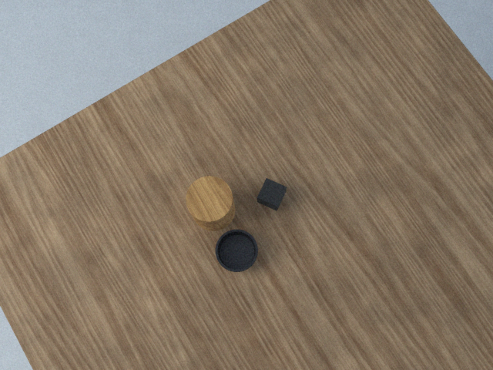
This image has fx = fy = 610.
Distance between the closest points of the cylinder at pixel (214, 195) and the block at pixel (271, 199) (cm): 3.4 cm
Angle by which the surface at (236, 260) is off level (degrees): 0°
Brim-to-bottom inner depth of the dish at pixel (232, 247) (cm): 1.7 cm
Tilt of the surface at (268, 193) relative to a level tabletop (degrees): 0°
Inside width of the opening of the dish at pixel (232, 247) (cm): 5.5 cm
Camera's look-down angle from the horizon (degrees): 76°
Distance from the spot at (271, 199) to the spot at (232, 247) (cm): 9.1 cm
